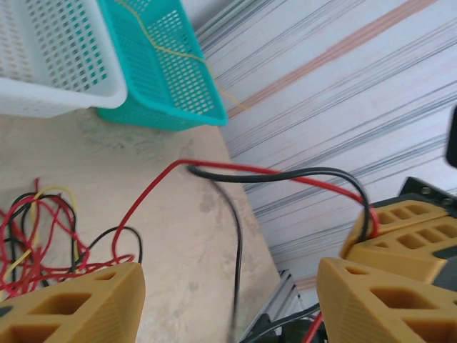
Prompt: How far does the white basket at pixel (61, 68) sit to either side of the jaws? Measure in metres. Format: JSON Use signs: + is right.
Response: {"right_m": -0.217}

Prompt: If the gripper moves 0.75 m in the direction it points, is it still short of the white basket, or not? Format: JSON
Response: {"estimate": false}

